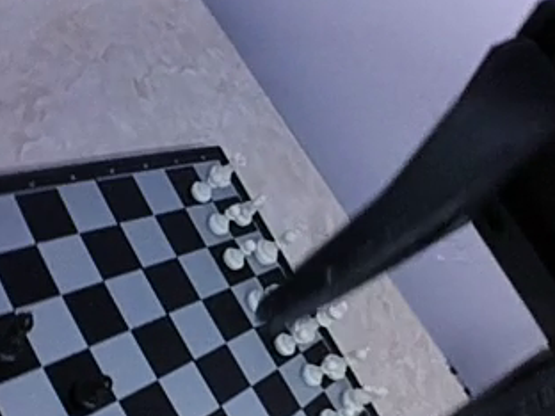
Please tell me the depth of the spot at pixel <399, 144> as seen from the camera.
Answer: ~66.9 cm
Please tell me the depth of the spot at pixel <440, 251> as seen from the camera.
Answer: ~67.9 cm
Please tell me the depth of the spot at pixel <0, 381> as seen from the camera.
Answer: ~26.8 cm
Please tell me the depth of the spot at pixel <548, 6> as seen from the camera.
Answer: ~13.9 cm
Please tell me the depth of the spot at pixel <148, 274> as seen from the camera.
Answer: ~37.4 cm
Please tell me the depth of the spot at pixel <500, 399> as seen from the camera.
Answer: ~11.4 cm
